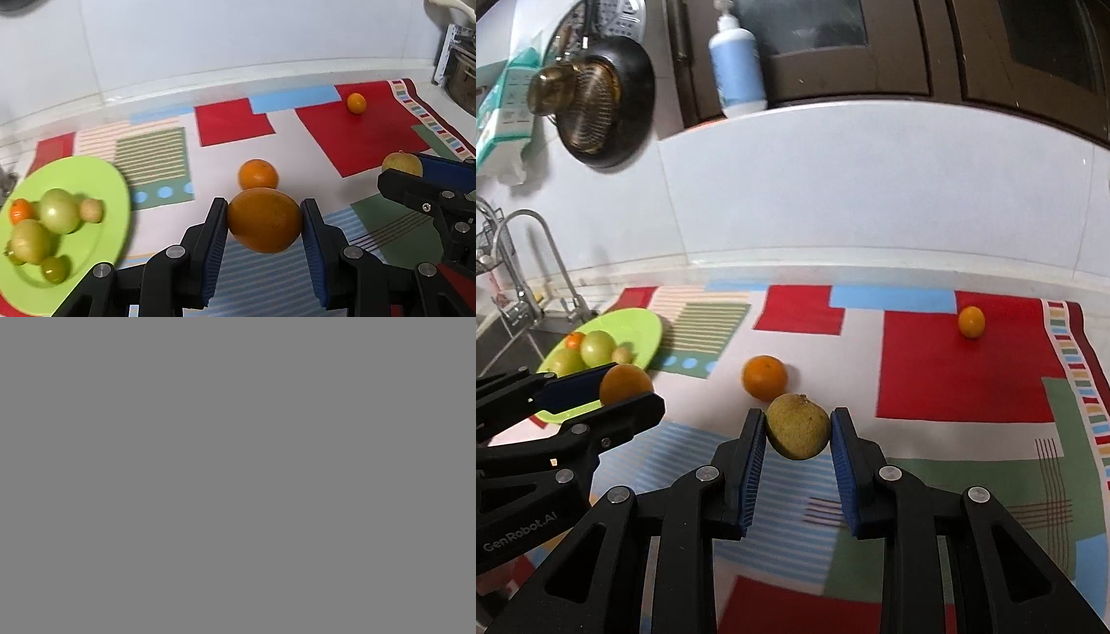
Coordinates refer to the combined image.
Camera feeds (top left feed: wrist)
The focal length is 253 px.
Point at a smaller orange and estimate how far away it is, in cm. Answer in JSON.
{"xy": [258, 174], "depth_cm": 24.9}
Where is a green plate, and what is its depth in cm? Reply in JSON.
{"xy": [111, 191], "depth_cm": 24.1}
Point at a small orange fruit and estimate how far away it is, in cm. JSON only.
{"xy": [357, 103], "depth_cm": 38.1}
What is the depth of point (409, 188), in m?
0.123
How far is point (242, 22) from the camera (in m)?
0.343
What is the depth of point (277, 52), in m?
0.392
